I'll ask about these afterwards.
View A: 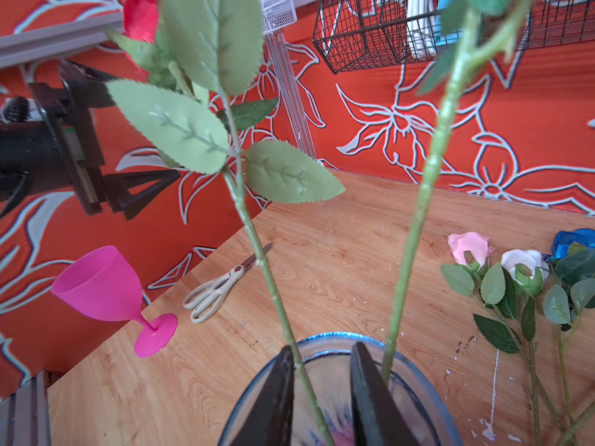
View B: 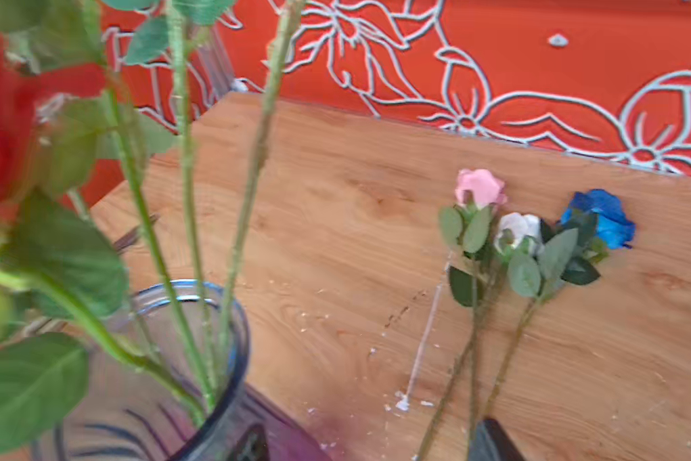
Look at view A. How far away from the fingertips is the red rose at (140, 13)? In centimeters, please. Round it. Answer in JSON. {"estimate_cm": 22}
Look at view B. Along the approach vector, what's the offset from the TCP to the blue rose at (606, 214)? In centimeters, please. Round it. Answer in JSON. {"estimate_cm": 32}
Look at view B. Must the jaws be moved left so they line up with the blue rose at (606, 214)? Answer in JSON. {"estimate": false}
